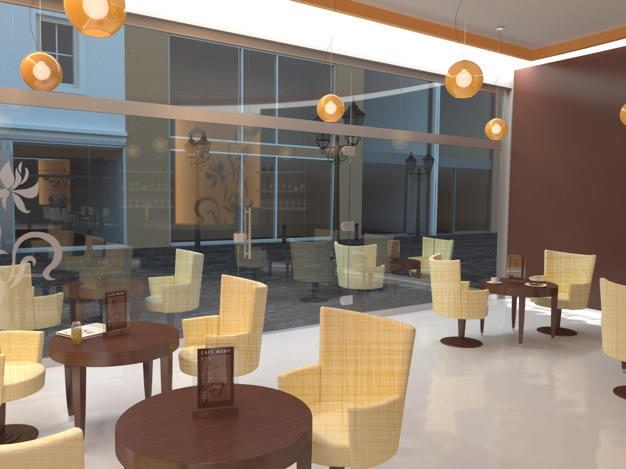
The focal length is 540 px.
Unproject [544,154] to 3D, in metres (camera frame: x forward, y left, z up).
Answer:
(8.47, -3.62, 1.26)

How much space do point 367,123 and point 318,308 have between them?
2.57 meters

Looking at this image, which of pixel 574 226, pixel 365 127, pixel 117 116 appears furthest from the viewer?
pixel 574 226

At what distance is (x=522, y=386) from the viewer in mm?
4876

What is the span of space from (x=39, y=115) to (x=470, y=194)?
243 inches

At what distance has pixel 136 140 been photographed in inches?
221

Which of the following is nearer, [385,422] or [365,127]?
[385,422]

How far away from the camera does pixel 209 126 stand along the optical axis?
19.8 feet

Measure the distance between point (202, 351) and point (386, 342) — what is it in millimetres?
1138

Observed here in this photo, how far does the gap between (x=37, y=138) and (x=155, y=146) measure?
1.12 metres

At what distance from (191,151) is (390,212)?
9.96 feet

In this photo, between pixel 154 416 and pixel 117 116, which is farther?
pixel 117 116

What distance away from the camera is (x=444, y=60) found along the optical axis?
794cm

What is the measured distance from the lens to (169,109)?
577cm

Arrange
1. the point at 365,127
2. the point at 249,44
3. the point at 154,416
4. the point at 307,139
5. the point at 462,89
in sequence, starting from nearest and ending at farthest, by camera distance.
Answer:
the point at 154,416 → the point at 462,89 → the point at 249,44 → the point at 307,139 → the point at 365,127

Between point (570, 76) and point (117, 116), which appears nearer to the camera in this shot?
point (117, 116)

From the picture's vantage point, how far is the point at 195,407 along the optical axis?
8.03 feet

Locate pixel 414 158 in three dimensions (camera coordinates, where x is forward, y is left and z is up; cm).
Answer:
(786, -148, 110)

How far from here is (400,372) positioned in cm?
279

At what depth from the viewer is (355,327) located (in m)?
3.25

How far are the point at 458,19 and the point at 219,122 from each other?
3.43m

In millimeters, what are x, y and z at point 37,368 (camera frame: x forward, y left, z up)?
(3785, 1923, -937)

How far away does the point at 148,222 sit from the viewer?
5.72 metres
